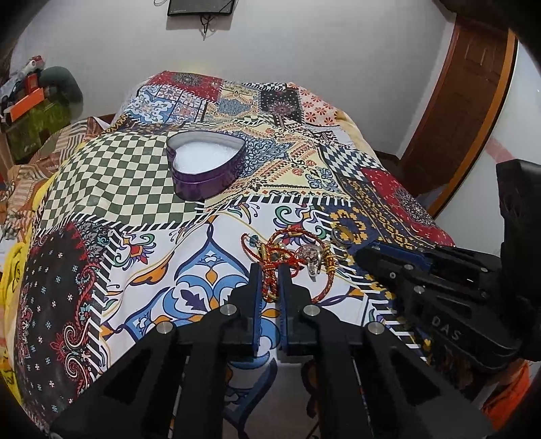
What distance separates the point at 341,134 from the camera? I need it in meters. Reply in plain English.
From where the picture was taken, the point at 341,134 is about 0.579 meters away.
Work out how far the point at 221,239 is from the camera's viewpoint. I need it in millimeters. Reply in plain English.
Along the camera's viewing axis, the point at 221,239 is 145 millimeters out.
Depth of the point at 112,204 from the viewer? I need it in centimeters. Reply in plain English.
Measured from the camera, the point at 112,204 is 17.6 centimeters away.
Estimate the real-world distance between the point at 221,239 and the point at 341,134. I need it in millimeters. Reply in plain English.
The point at 221,239 and the point at 341,134 are 571 millimeters apart.
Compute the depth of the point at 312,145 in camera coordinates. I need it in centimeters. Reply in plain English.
The point at 312,145 is at a depth of 29.5 centimeters.
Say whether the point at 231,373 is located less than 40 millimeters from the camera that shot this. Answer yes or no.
No.
